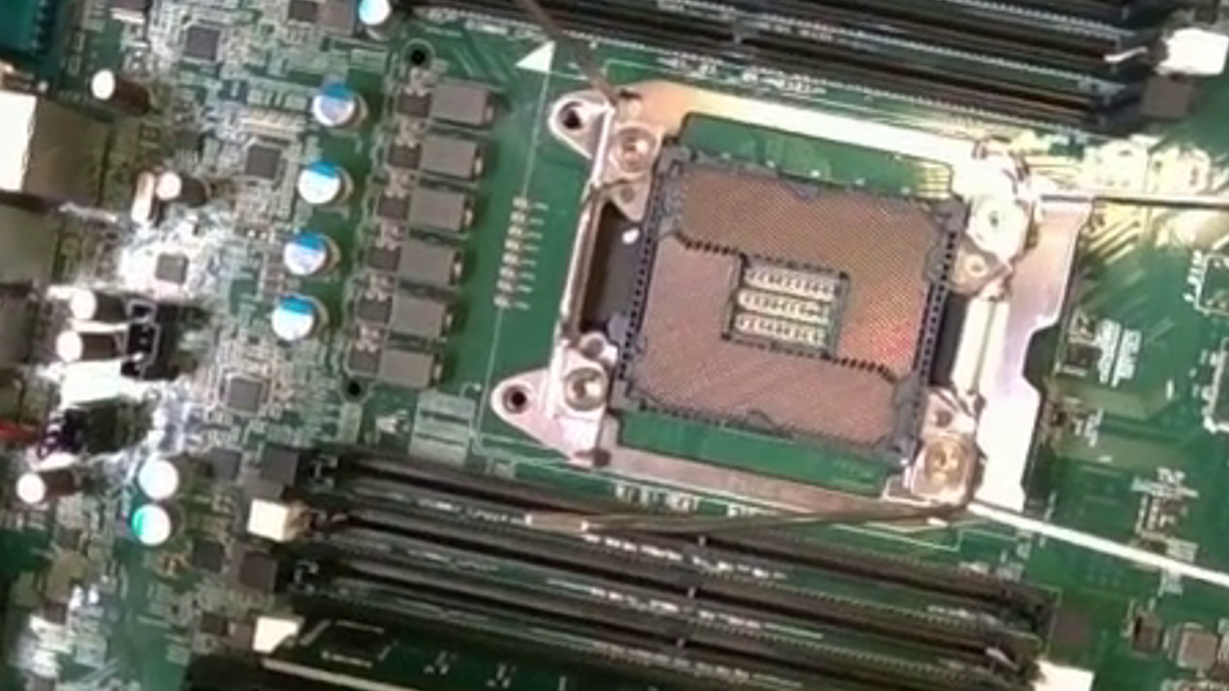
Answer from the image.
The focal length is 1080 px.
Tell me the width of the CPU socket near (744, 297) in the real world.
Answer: 0.087 m.
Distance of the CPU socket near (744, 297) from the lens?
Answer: 0.211 m.
